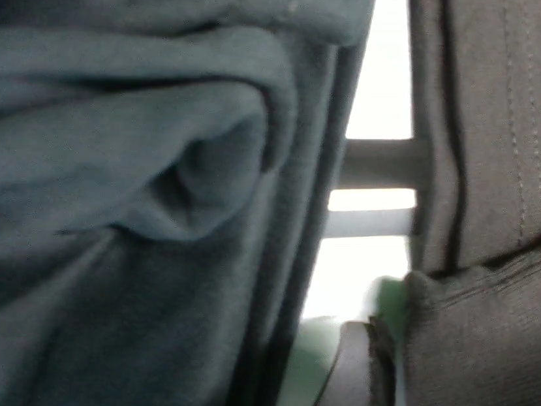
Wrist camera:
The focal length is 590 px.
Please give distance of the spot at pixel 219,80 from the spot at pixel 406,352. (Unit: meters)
About 0.055 m
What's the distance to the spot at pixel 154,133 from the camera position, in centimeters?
About 7.5 cm
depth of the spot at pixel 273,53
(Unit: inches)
About 3.2 in
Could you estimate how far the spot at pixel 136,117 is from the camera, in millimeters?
About 73 mm
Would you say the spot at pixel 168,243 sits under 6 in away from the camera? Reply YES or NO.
YES
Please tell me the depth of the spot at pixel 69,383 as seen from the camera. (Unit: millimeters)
About 91 mm
